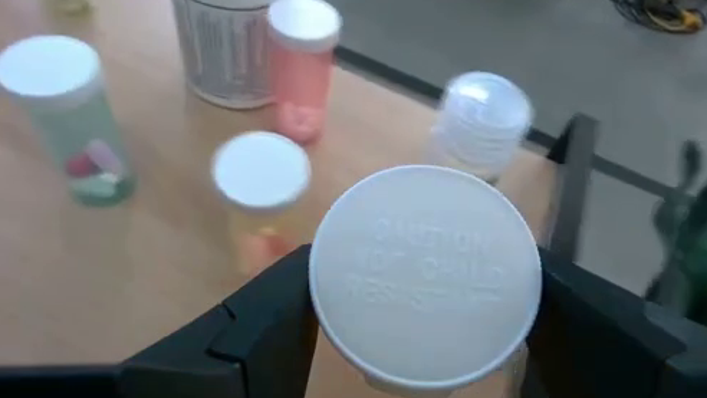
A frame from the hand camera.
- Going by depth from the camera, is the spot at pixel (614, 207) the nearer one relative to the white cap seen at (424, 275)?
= No.
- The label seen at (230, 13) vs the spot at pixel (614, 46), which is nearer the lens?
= label seen at (230, 13)
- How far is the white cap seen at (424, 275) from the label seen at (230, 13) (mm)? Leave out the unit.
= 138
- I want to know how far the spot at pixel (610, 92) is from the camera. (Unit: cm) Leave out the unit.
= 181.8
